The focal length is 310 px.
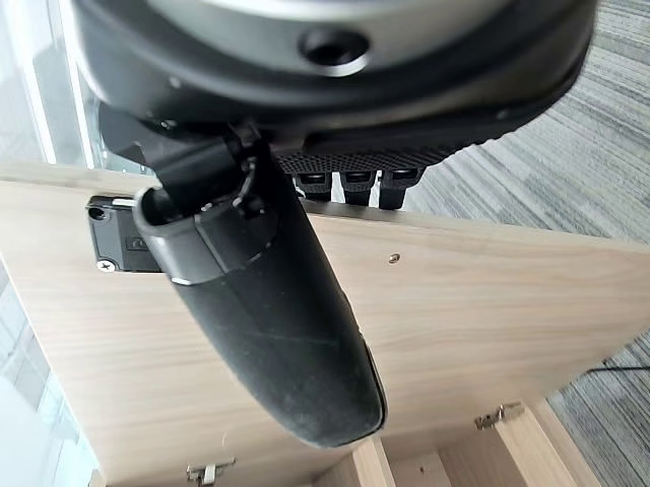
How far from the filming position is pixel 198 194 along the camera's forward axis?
62 mm

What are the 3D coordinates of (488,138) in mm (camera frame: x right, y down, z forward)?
(35, -25, 67)

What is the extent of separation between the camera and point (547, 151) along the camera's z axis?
0.715 metres

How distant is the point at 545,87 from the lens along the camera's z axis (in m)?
0.057

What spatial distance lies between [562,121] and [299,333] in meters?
0.873

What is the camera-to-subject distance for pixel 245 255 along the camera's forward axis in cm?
6.3

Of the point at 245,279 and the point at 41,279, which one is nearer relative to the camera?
the point at 245,279

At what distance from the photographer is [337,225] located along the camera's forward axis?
151 mm

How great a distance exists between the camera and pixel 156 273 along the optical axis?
5.73 inches

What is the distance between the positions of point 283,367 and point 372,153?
5.6 centimetres

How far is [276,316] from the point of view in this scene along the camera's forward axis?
70 mm

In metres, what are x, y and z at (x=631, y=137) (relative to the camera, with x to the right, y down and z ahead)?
(0.571, -0.216, 0.572)

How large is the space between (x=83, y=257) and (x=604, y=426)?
844mm

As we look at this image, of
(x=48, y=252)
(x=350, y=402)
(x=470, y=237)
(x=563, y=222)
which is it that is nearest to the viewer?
(x=350, y=402)

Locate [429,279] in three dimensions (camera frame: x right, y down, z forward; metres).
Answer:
(0.073, 0.018, 0.216)

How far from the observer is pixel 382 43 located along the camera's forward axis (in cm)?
4.8

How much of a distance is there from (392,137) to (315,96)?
0.73 inches

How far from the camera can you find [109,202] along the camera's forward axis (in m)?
0.124

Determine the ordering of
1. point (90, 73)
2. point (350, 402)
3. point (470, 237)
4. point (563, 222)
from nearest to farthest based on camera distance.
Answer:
point (90, 73) < point (350, 402) < point (470, 237) < point (563, 222)

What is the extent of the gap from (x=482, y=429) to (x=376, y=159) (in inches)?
29.38

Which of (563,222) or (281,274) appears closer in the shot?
(281,274)

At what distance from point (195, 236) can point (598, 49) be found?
916mm

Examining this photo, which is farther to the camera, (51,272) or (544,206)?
(544,206)
